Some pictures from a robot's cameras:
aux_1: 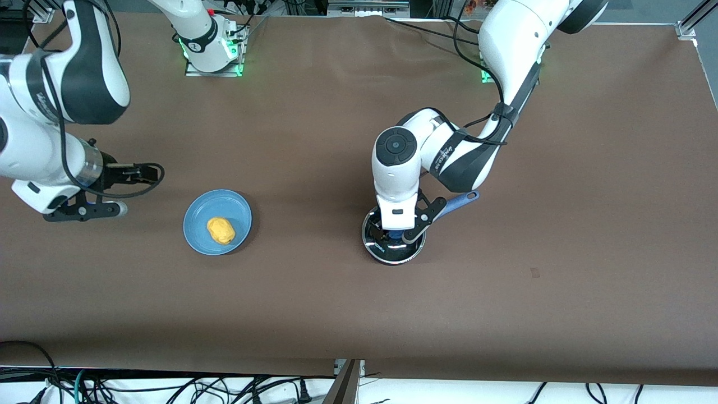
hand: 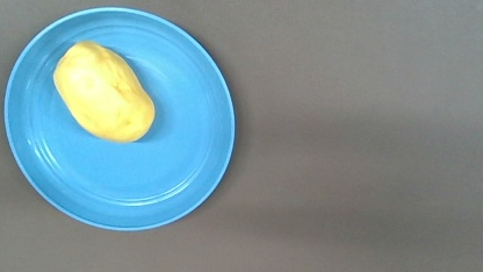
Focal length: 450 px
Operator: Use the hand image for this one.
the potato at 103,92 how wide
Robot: Roughly 6.1 centimeters.
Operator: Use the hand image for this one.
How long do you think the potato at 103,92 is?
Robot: Roughly 8.8 centimeters.
